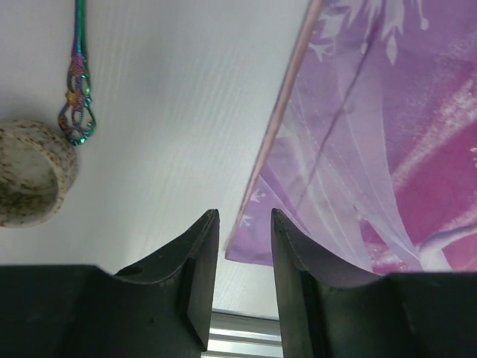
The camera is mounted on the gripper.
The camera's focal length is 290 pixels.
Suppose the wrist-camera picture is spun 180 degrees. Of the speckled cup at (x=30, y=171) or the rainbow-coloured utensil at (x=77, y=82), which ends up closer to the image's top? The speckled cup.
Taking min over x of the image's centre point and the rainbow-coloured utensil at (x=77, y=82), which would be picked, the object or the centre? The object.
